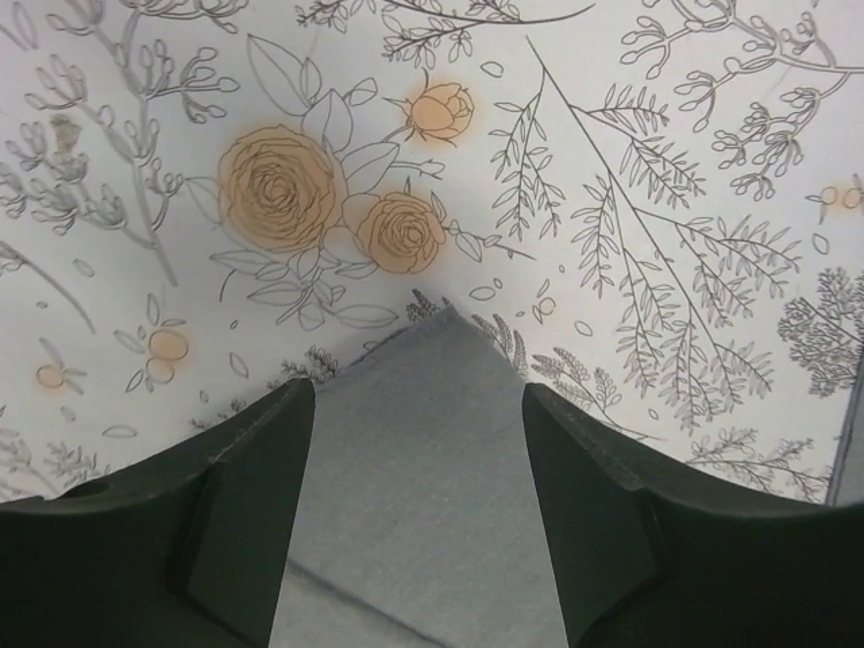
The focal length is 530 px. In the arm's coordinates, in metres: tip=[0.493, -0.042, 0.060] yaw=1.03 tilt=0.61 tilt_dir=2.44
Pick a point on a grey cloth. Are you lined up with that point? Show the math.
Grey cloth: at (419, 523)
Where the gripper would land, going straight down: (405, 350)
Gap right in the picture: about 0.006 m
Gap up in the picture: about -0.074 m
Picture right, in the arm's axes = (cos(yaw), sin(yaw)) = (cos(1.03), sin(1.03)) = (0.515, 0.857)
Picture up, in the arm's axes = (-sin(yaw), cos(yaw)) = (-0.857, 0.515)
Move = gap right * picture right + gap up * picture up = 0.006 * (0.515, 0.857) + (-0.074) * (-0.857, 0.515) = (0.067, -0.033) m
Target = tip + move = (0.493, -0.042) + (0.067, -0.033) = (0.560, -0.075) m
Distance to move = sqrt(0.067^2 + (-0.033)^2) = 0.075 m
Lined up (within 0.02 m)? 0.075 >= 0.02, so no
